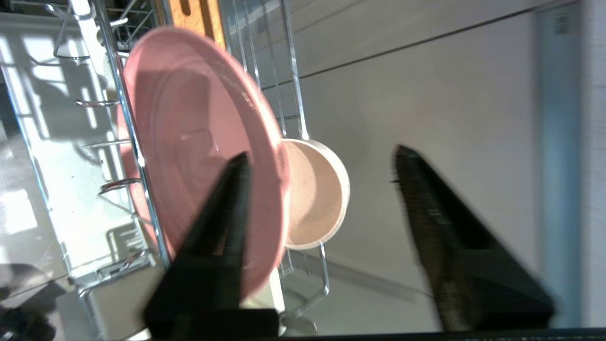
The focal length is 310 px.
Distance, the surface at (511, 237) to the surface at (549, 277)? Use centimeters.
approximately 4.6 cm
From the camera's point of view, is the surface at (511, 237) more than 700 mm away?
no
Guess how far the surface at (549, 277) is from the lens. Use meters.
approximately 0.290 m
